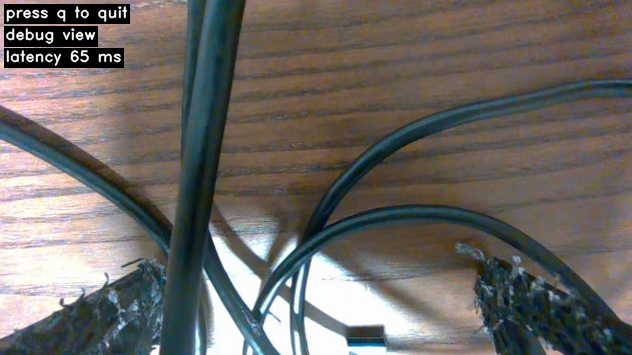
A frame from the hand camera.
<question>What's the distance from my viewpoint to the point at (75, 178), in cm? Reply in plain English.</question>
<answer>Roughly 8.9 cm from the viewpoint.</answer>
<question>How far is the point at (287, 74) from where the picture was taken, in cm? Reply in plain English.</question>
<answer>About 8.2 cm.</answer>
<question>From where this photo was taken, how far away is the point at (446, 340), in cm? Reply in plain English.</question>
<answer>It's roughly 10.2 cm from the lens.</answer>
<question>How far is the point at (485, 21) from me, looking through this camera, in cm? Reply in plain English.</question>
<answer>I'd say 7.9 cm.</answer>
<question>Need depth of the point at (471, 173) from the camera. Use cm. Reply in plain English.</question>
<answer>Roughly 8.9 cm from the viewpoint.</answer>
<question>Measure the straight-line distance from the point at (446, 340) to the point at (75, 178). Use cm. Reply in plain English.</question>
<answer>12.2 cm or so.</answer>
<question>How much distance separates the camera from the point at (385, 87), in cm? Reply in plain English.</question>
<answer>The camera is 8.3 cm from the point at (385, 87).</answer>
